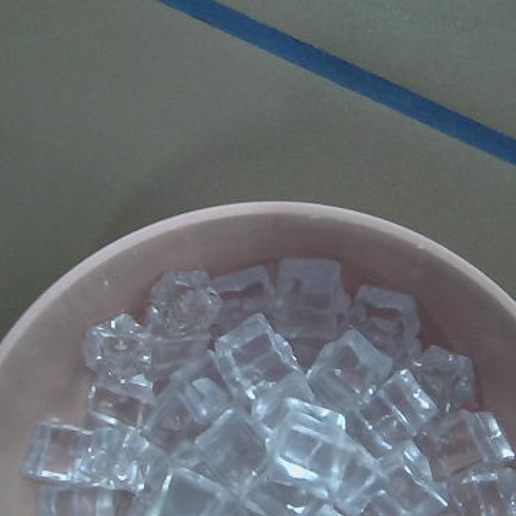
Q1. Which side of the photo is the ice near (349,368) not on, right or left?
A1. Left

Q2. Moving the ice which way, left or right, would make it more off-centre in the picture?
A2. Right

